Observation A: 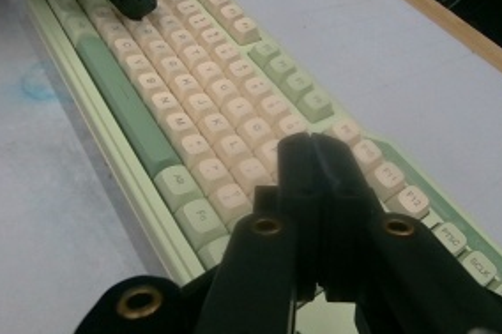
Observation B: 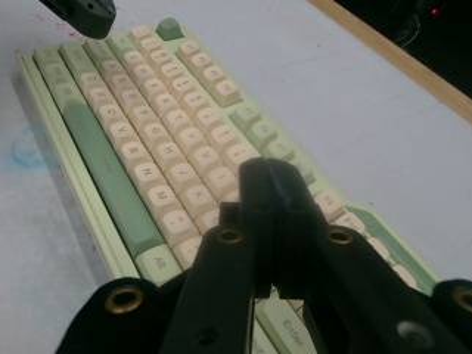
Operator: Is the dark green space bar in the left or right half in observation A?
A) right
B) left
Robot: B
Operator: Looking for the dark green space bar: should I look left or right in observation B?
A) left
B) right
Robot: A
